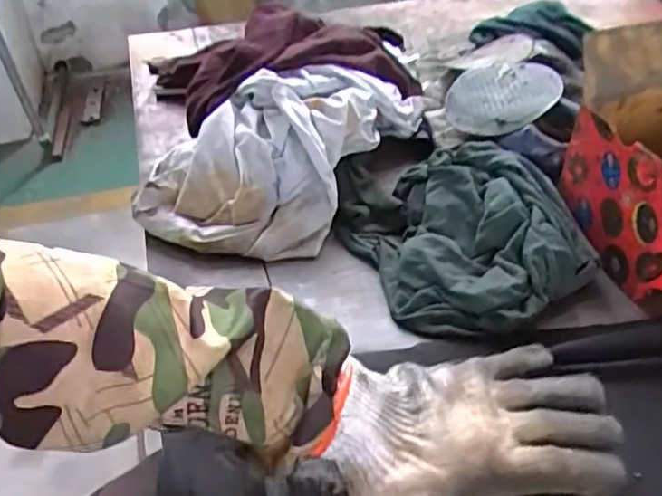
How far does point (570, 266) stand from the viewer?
523 mm

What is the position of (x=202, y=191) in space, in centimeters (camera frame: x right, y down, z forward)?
(-12.3, -5.4, 58.1)

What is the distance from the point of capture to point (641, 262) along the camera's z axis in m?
0.510

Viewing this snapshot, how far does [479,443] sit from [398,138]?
1.374 feet

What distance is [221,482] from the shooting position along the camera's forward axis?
1.305ft

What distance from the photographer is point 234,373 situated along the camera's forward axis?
1.063 ft

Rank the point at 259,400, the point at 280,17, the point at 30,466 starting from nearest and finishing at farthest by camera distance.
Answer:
the point at 259,400 < the point at 280,17 < the point at 30,466

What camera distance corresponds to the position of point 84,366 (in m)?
0.284

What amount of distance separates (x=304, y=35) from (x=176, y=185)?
0.238 metres

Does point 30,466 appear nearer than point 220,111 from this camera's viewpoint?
No

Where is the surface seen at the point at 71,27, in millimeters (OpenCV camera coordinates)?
(-847, -722, 1965)

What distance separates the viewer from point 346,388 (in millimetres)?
348

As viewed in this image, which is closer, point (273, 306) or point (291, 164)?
point (273, 306)

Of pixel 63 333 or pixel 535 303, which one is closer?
pixel 63 333

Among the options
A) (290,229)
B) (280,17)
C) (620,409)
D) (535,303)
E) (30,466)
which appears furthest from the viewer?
(30,466)

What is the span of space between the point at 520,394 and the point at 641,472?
0.096 m

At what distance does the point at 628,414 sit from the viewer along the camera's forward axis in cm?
43.5

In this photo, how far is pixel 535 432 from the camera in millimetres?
382

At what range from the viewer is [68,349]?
0.278m

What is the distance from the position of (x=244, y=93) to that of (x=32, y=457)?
86.9cm

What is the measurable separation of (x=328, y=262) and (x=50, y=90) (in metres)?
1.770

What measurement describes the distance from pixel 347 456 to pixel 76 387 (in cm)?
15.0

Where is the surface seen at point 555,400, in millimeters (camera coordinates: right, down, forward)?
(141, 96, 398)
